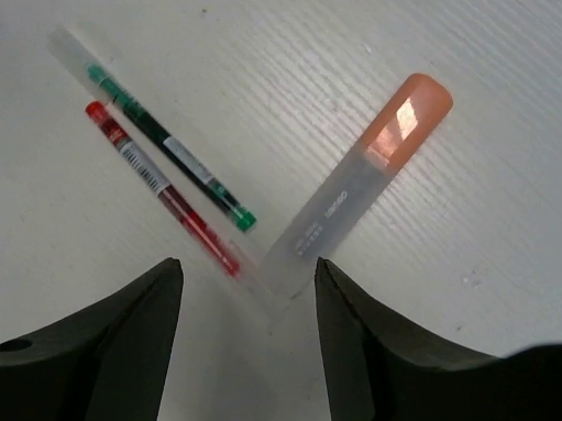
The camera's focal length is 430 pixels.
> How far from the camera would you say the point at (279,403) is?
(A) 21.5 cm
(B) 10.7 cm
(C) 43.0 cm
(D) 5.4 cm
(A) 21.5 cm
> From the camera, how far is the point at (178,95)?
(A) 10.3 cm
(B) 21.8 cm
(B) 21.8 cm
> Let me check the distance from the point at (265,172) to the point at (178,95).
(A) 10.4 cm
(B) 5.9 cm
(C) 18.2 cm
(B) 5.9 cm
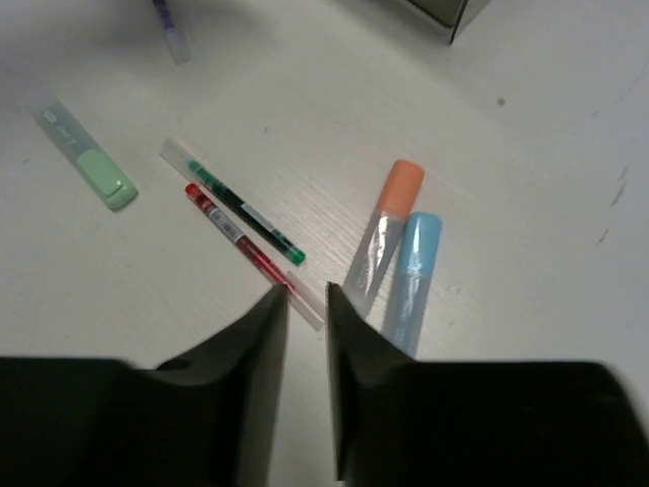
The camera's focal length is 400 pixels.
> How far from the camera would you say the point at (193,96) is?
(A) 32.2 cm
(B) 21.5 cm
(A) 32.2 cm
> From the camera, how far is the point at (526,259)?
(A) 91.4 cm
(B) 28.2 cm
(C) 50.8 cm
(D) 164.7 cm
(B) 28.2 cm
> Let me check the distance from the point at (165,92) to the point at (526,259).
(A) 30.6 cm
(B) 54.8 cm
(A) 30.6 cm
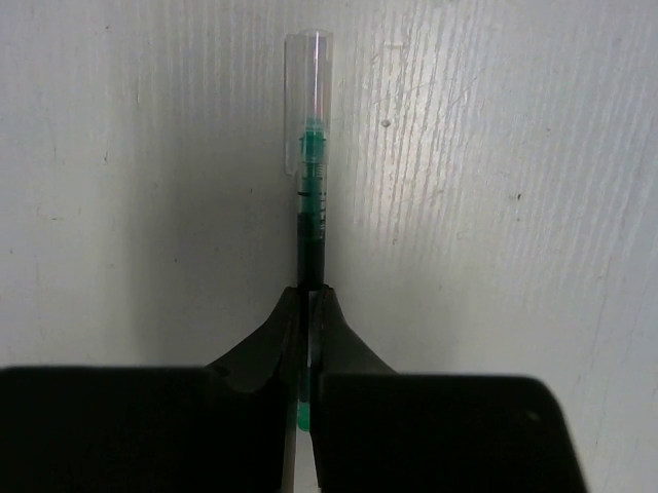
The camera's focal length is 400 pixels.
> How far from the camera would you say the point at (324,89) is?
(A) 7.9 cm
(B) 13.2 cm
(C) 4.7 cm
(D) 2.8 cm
(B) 13.2 cm
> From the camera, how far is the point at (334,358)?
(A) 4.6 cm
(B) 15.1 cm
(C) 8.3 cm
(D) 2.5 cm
(C) 8.3 cm
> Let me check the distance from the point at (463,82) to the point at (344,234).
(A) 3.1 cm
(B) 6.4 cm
(B) 6.4 cm
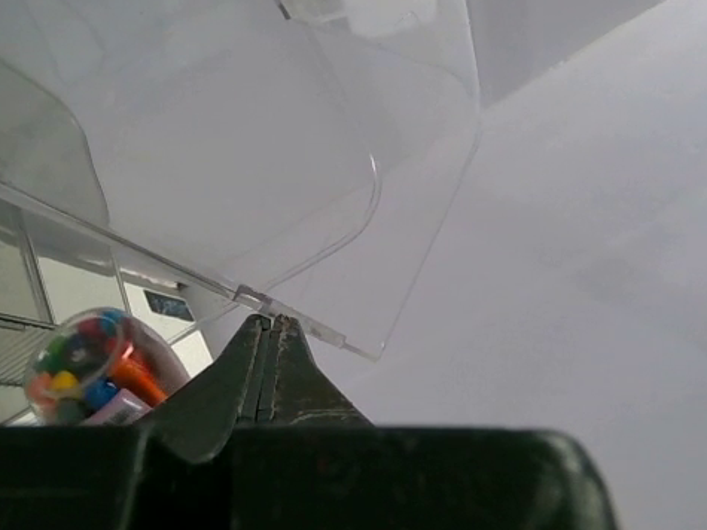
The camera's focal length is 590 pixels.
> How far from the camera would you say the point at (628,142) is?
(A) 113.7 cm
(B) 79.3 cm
(B) 79.3 cm
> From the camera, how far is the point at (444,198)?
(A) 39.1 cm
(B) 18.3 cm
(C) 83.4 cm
(C) 83.4 cm
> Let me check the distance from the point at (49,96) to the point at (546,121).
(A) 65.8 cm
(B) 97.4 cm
(A) 65.8 cm
